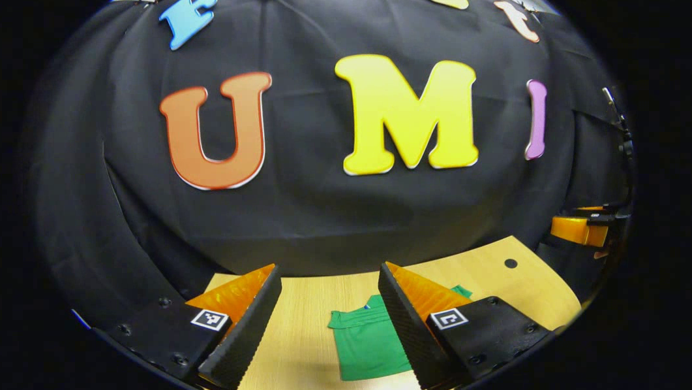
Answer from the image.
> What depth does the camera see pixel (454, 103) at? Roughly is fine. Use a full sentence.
The z-distance from the camera to pixel (454, 103) is 38 cm.
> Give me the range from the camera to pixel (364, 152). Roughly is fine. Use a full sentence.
In this image, the depth of pixel (364, 152) is roughly 40 cm.
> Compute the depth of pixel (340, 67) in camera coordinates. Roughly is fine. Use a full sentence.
Pixel (340, 67) is at a depth of 33 cm.
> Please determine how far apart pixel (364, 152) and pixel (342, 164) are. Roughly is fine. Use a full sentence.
The distance separating pixel (364, 152) and pixel (342, 164) is roughly 5 cm.
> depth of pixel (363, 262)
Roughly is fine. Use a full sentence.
In this image, the depth of pixel (363, 262) is roughly 51 cm.
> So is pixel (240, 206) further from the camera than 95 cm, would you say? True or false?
false
